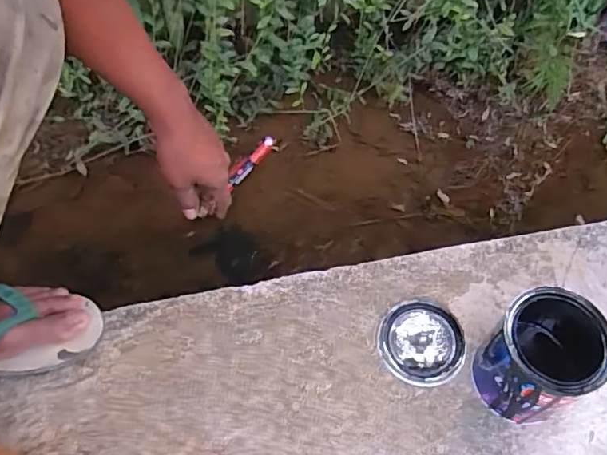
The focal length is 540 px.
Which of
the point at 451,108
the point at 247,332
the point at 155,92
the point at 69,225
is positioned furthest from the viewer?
the point at 451,108

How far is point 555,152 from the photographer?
66.91 inches

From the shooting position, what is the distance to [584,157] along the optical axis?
5.506ft

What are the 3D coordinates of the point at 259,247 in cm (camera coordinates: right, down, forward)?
(-12.1, 5.7, 157.1)

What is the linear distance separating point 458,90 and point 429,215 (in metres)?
0.51

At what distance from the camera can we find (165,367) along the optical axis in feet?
1.99

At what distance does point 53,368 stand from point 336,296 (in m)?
0.31

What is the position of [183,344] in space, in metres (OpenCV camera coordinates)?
(-0.132, 0.131, 0.620)

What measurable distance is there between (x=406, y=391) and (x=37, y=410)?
38.9 centimetres

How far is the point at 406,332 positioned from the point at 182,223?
1058 millimetres

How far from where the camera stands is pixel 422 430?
57.4cm

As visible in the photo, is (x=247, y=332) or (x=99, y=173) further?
(x=99, y=173)

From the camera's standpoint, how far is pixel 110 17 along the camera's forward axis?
1.551 ft

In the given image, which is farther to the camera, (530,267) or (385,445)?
(530,267)

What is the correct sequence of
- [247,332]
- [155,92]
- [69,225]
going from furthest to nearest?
[69,225], [247,332], [155,92]

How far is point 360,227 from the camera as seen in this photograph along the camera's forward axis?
5.112ft

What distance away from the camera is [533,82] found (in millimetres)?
1709

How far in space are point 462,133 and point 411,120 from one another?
170 millimetres

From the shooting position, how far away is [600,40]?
6.284 ft

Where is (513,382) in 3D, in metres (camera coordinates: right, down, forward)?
(0.207, 0.153, 0.512)

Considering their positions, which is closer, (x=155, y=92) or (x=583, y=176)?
(x=155, y=92)

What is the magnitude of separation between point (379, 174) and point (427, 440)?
1137 mm

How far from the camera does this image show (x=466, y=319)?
2.111 feet
